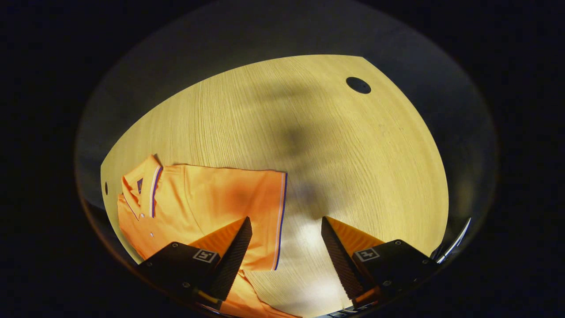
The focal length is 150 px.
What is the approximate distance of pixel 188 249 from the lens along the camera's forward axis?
63 millimetres

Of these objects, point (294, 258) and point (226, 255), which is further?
point (294, 258)

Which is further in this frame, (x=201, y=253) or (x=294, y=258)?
(x=294, y=258)

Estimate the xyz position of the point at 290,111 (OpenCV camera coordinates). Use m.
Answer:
(0.011, -0.086, 0.196)

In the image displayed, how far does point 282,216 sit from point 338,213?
2.83 inches

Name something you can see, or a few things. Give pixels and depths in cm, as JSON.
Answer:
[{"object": "wooden worktop", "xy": [353, 154], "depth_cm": 17.6}, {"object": "orange shirt", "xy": [207, 207], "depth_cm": 16.7}]

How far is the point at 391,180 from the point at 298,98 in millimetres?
203

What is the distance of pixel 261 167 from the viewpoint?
17.8 cm

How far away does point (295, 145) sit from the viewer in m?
0.183

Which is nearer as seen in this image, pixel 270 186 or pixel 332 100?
pixel 270 186

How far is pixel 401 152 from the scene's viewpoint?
17.4cm

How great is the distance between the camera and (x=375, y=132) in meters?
0.183

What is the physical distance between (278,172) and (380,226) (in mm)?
177

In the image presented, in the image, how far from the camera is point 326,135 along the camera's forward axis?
0.185 metres

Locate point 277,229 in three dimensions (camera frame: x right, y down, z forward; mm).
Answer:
(-7, 95, 158)

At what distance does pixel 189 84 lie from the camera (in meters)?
0.213

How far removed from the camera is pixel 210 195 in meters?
0.171

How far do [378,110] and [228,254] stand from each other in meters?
0.299
